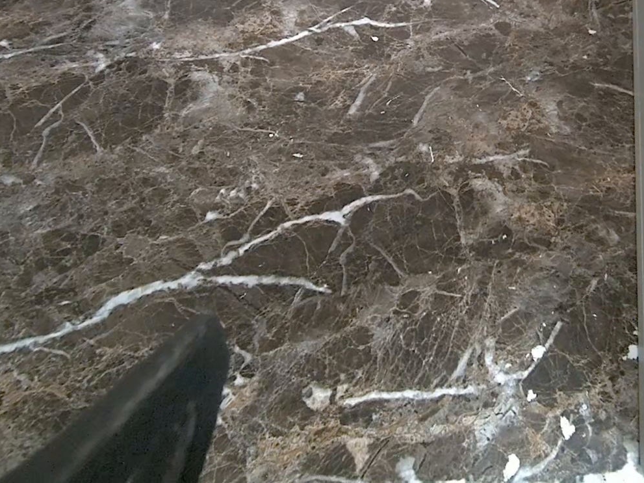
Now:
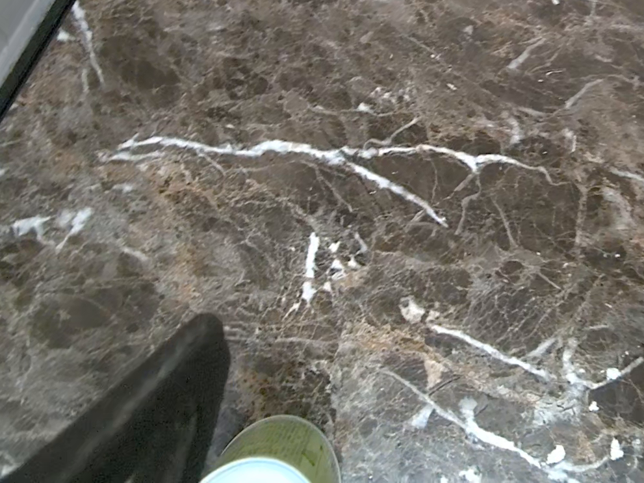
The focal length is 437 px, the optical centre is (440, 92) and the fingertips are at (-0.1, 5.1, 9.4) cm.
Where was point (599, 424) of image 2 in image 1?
[542, 411]
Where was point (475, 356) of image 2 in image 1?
[398, 409]
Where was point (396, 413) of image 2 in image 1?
out of view
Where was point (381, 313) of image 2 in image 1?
[285, 417]
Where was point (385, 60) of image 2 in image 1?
[222, 160]
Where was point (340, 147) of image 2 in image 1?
[196, 267]
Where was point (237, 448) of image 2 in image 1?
out of view
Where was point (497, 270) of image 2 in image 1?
[394, 309]
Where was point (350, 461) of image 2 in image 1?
out of view
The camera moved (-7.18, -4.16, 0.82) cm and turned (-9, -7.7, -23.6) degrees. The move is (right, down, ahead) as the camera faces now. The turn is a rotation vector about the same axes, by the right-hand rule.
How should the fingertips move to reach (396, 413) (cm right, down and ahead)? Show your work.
In image 1: out of view, so can't triangulate
Depth by eye ~ 26.6 cm
Right of the camera ~ -2.6 cm
Down from the camera ~ 18.2 cm
From the fingertips = (right, down, depth) - fingertips = (-2.6, 18.2, 26.6) - (-0.1, 5.1, 9.4) = (-2.5, 13.1, 17.2) cm
Between the fingers? no
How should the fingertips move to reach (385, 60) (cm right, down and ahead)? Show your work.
In image 1: (222, 160)
Lens distortion: small
Without the rotation = (222, 160) rotated by (9, 7.7, 23.6) degrees = (294, 15)
Shift in x = 294 - 385 = -91 px
Pixels from centre = 294 - 440 = -146 px
Depth = (focal length * move right - pixels from centre * move ahead) / shift = (437 * (-7.18) - (-146) * 0.82) / (-91) = (-3137.66 - (-119.72)) / (-91) = -3017.94 / (-91) = 33.2 cm
Right of the camera = (x - centre x) * depth / focal length = (385 - 440) * 33.2 / 437 = -4.2 cm
Down from the camera = (y - centre y) * depth / focal length = (60 - 92) * 33.2 / 437 = -2.4 cm
From the fingertips = (right, down, depth) - fingertips = (-4.2, -2.4, 33.2) - (-0.1, 5.1, 9.4) = (-4.1, -7.5, 23.8) cm
Between the fingers? no
